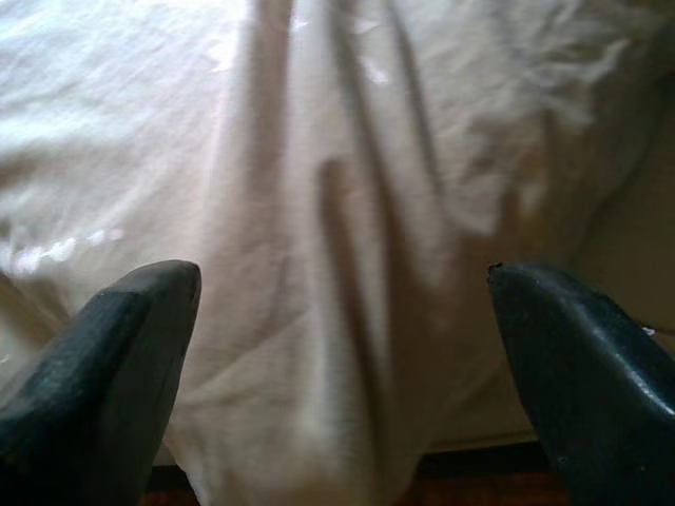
How far is pixel <297, 315> from me, looking through this camera?
roughly 13.5 cm
What's the distance from my viewpoint to pixel <579, 451>?
roughly 7.0 cm
How far away does pixel <596, 454> sit from the point where this was shot?
roughly 6.7 cm
Camera-to-pixel <95, 83> range?
roughly 18.2 cm
How far off is pixel <157, 320> from whoever took this picture?
roughly 7.6 cm
